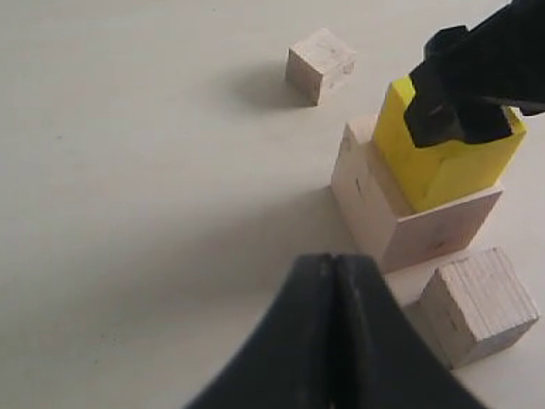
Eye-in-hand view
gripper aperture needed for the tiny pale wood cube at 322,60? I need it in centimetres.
5.2 cm
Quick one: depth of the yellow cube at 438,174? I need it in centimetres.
39.6 cm
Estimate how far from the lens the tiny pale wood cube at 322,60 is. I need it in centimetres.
55.2 cm
